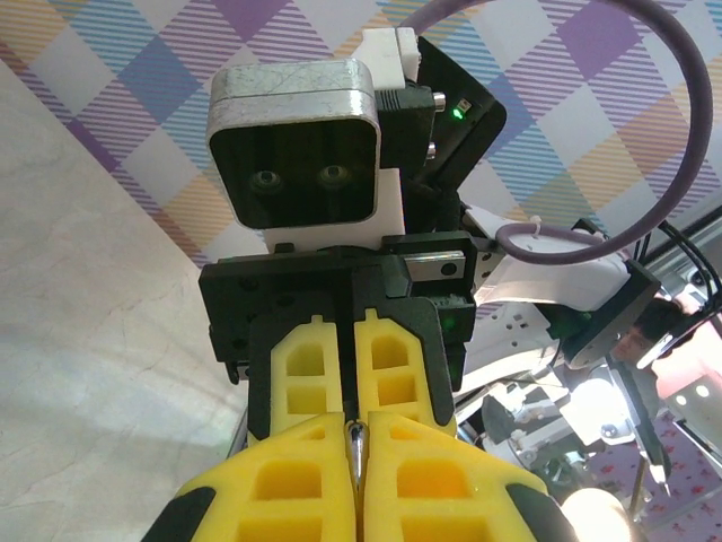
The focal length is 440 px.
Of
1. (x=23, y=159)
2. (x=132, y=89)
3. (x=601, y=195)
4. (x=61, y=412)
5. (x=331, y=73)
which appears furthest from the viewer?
(x=601, y=195)

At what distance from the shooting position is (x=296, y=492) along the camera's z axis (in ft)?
0.238

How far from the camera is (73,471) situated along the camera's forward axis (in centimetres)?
30.5

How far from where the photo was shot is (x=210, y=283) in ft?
0.487

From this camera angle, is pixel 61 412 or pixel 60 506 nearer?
pixel 60 506

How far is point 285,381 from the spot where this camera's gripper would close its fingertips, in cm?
3.6

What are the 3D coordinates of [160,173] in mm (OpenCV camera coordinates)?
(-298, -153, 679)

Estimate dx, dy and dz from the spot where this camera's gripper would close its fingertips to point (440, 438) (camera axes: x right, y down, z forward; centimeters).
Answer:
(1.4, -0.6, -1.5)

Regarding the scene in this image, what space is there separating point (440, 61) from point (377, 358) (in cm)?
12.9

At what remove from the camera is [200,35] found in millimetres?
623

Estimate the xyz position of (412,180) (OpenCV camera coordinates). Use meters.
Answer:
(0.028, -0.045, 0.214)

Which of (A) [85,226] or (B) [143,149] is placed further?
(B) [143,149]

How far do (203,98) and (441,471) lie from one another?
687mm

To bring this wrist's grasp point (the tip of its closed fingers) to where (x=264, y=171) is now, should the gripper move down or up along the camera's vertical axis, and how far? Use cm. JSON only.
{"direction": "up", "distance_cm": 6.1}

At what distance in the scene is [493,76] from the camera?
0.637 meters

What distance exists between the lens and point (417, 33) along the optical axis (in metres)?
0.156

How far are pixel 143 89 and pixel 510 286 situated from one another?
600 millimetres

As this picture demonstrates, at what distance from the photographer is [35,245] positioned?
40.8 centimetres

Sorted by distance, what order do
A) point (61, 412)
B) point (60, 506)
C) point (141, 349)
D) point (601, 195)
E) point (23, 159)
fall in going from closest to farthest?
point (60, 506), point (61, 412), point (141, 349), point (23, 159), point (601, 195)

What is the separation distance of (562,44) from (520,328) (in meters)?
0.440

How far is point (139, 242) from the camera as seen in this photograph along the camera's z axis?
0.554 metres

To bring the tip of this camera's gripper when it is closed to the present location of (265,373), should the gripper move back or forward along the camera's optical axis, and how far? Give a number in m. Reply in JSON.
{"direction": "forward", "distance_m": 0.032}

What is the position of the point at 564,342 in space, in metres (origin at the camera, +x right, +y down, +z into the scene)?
(0.206, 0.069, 0.432)

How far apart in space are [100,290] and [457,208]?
1.230 ft

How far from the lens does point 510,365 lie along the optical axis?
43.3cm

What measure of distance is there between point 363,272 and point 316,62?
6.5cm

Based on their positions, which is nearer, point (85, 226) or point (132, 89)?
point (85, 226)
